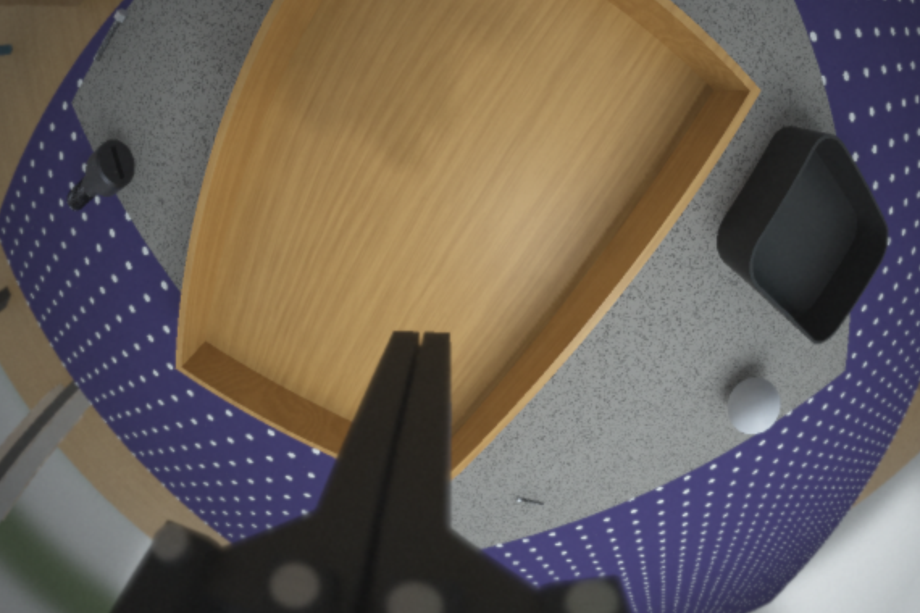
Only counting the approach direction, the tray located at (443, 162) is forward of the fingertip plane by 11 centimetres.
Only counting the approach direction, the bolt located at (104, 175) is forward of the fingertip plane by 8 centimetres.
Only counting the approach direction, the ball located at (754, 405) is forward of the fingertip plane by 8 centimetres.
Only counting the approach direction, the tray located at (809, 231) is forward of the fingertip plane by 11 centimetres.
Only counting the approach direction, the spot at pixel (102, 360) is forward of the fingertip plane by 12 centimetres.
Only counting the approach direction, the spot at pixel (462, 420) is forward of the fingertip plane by 11 centimetres.
